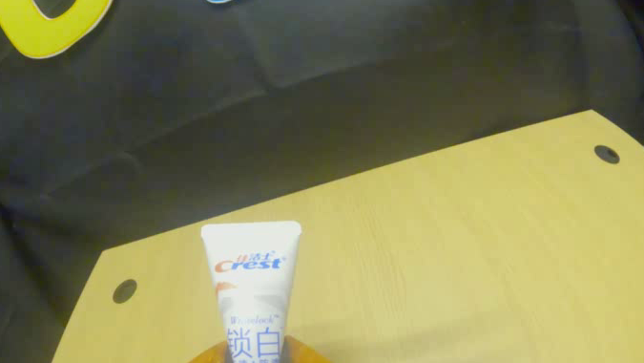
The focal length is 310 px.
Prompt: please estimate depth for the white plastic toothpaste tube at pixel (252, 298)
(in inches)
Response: It's about 4.7 in away.

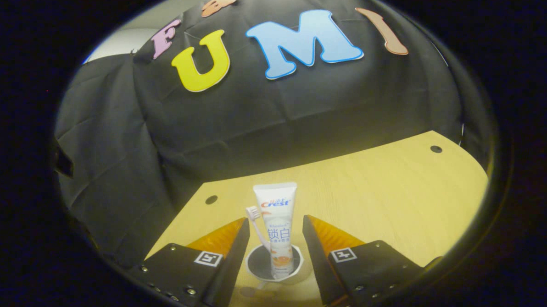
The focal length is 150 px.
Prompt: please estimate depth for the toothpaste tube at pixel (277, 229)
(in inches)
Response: It's about 5.3 in away.

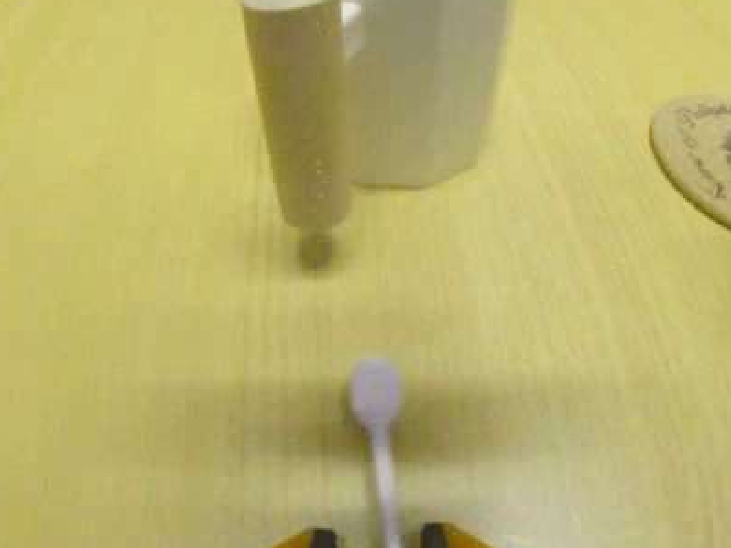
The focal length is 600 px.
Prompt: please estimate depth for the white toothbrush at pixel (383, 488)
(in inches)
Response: It's about 6.0 in away.

